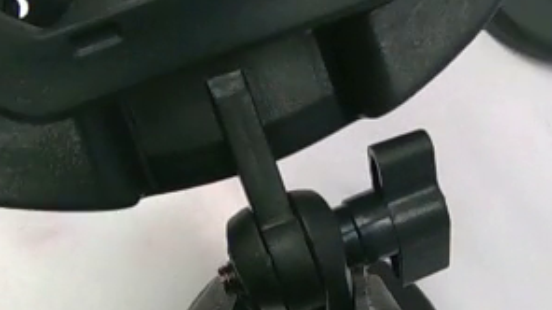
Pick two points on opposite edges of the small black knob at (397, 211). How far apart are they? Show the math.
Physical size ≈ 1.7 cm
Endpoints: (340, 225), (444, 200)
Size in pixels = √((444 − 340)² + (225 − 200)²) = 107 px
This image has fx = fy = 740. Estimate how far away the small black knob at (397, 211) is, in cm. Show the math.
Depth = focal length × physical size ÷ size in pixels = 740 × 1.7 ÷ 107 = 11.8 cm
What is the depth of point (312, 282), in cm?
11.4
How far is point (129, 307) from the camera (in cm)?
29.4
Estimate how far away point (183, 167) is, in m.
0.107
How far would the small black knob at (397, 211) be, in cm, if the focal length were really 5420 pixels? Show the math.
Depth = focal length × physical size ÷ size in pixels = 5420 × 1.7 ÷ 107 = 86.1 cm
